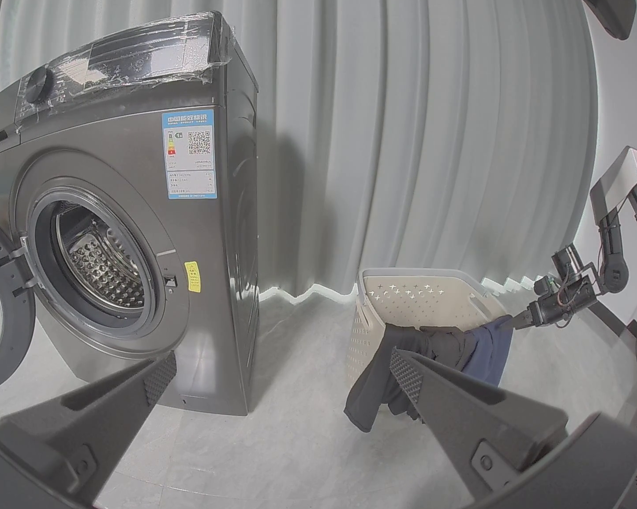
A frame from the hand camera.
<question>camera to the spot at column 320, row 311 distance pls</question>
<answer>Its depth is about 102.2 cm.</answer>
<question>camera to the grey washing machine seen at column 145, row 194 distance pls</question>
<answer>Its depth is about 24.7 cm.</answer>
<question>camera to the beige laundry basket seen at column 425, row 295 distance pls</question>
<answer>Its depth is about 72.7 cm.</answer>
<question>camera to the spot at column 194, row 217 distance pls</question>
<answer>Its depth is about 27.3 cm.</answer>
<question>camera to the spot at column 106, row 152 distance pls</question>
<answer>Its depth is about 20.9 cm.</answer>
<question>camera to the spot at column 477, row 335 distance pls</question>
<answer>Its depth is about 47.8 cm.</answer>
